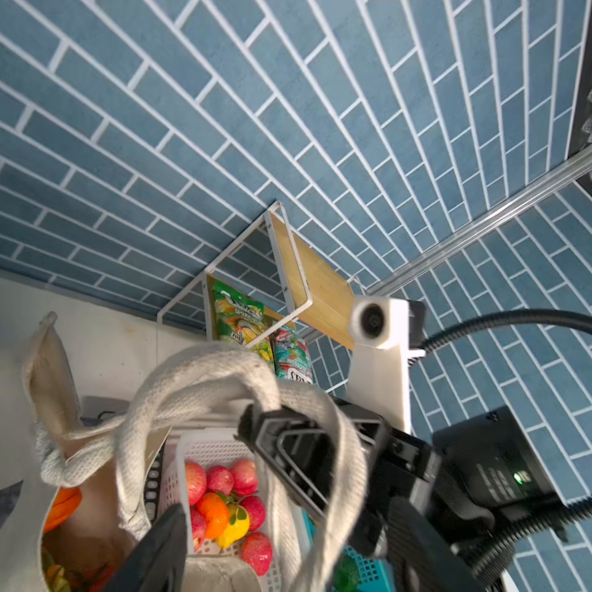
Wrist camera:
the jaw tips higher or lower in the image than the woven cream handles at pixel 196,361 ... lower
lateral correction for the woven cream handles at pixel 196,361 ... left
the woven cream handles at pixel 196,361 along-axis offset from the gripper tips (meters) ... 0.06
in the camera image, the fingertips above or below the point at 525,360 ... below
